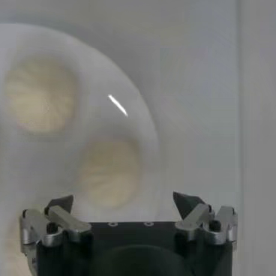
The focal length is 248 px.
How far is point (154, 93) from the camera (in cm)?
35.0
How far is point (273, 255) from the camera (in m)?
0.35
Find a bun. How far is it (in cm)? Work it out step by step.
Location: (41, 94)
Opposite edges: (41, 57), (41, 133)
Size in pixels = 133 - 57 = 76 px
Real size ≈ 8.6 cm
Distance from the camera = focal length · real size / size in pixels = 248 · 8.6 / 76 = 28.1 cm
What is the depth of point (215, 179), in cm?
38.5
